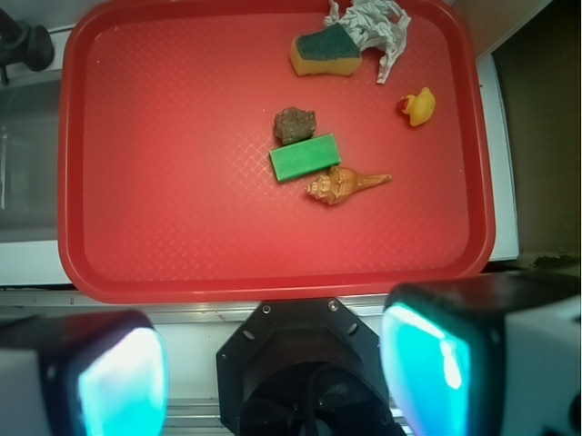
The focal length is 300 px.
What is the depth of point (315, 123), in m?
0.266
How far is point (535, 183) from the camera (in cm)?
26.9
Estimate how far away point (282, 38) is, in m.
0.297
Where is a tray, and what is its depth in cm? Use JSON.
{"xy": [165, 183], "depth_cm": 28.8}
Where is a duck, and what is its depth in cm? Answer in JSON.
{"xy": [418, 106], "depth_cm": 27.1}
